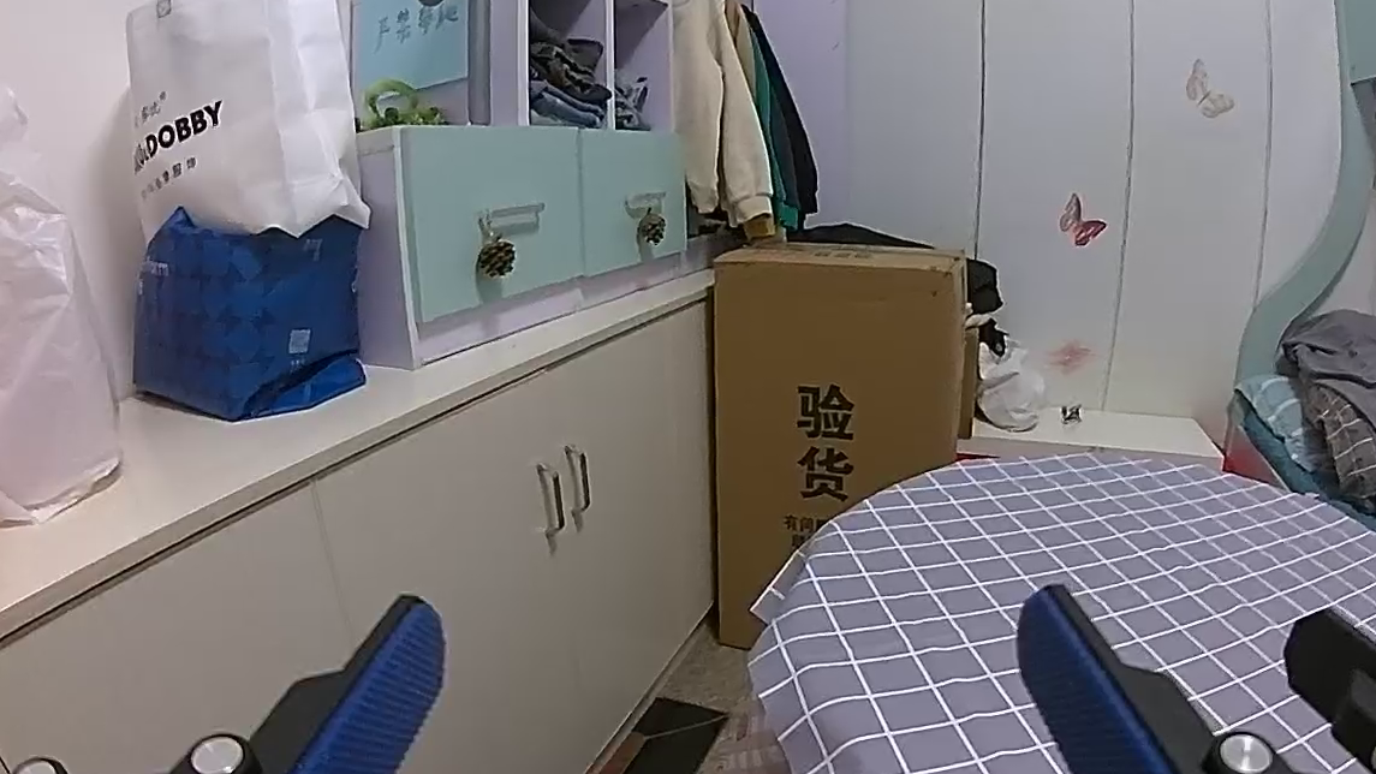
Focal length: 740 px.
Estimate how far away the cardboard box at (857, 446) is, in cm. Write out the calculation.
True size ≈ 46.0 cm
Edges: (716, 446), (955, 446)
Apparent size = 955 - 716 = 239 px
Distance from the camera = focal length · true size / apparent size = 740 · 46.0 / 239 = 142.4 cm
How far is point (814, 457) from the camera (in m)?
1.382
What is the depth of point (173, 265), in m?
0.641
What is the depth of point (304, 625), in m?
0.579
